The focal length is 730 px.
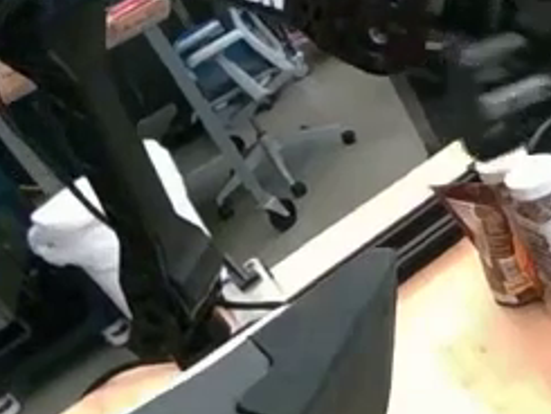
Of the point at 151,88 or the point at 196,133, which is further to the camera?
the point at 196,133

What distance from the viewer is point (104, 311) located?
2669mm

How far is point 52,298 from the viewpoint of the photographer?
269.3 centimetres

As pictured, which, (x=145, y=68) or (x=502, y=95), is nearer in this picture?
(x=502, y=95)

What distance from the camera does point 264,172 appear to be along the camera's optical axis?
10.011ft

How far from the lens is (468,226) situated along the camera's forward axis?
1.897ft

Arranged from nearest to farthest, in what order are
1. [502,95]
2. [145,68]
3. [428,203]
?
[502,95] < [428,203] < [145,68]

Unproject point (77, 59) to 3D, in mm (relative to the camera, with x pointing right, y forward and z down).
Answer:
(-130, 530, -101)

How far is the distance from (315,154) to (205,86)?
1.802 feet

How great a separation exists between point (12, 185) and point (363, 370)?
2589 millimetres

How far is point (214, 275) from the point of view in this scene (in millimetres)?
666

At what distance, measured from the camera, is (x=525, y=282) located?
22.42 inches

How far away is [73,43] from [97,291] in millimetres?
2219

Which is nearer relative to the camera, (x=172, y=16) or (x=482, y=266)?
(x=482, y=266)

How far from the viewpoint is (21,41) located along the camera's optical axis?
513 millimetres

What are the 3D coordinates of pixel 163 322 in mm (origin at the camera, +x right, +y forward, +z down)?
(-86, 639, 93)

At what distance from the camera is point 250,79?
293.6 cm

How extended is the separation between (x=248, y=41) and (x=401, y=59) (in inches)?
103.05

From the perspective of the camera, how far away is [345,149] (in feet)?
9.961

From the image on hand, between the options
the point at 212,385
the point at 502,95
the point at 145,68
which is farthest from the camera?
the point at 145,68

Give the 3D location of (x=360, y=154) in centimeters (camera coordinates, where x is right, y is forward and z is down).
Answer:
(34.8, 293.4, -21.3)

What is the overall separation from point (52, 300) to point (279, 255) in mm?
766

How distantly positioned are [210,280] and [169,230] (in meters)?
0.067
